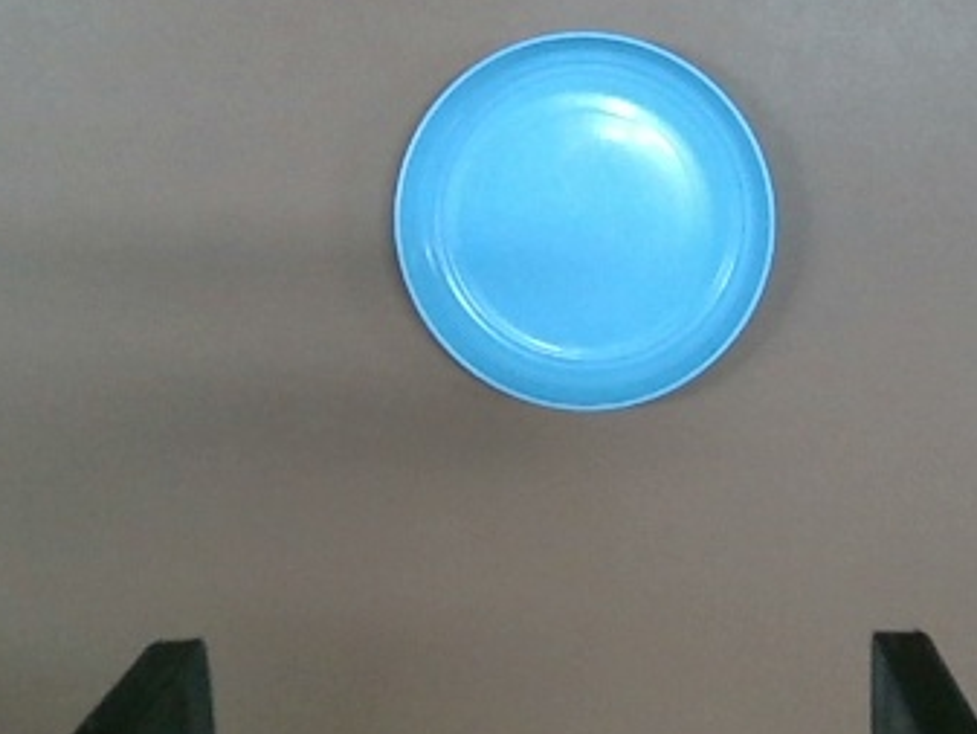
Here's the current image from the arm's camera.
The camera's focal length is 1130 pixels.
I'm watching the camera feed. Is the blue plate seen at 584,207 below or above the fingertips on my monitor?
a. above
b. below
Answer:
a.
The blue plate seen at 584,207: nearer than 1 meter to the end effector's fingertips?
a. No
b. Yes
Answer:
b.
